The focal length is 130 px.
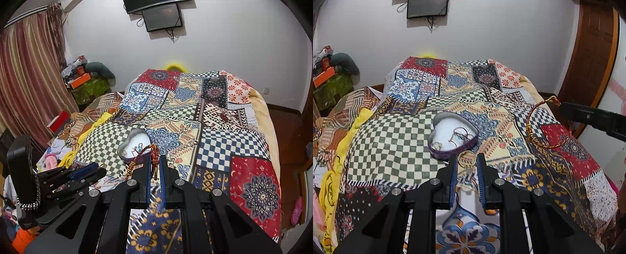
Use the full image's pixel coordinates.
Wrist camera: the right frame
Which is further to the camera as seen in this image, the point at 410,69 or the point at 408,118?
the point at 410,69

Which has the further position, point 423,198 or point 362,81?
point 362,81

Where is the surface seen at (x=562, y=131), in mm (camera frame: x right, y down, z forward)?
(294, 14, 326)

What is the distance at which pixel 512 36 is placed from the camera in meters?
1.149

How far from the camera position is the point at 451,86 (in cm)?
54.8

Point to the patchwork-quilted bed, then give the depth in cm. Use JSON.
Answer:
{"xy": [547, 178], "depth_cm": 17.6}

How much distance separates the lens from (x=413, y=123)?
273mm

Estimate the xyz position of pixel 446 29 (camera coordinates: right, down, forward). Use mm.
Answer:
(-235, -989, 998)

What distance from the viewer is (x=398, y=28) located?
0.847m

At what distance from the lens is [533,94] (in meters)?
0.572

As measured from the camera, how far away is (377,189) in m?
0.152

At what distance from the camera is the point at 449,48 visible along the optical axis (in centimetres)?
115.7

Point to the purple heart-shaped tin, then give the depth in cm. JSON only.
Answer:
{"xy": [455, 149], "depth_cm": 22.1}

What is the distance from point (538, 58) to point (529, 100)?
1.352 metres

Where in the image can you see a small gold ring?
[467,159]

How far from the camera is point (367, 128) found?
243 mm

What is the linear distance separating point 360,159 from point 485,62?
759mm

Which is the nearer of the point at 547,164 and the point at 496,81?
the point at 547,164

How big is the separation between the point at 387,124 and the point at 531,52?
174.6 cm

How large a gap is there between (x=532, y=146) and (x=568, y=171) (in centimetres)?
10.1
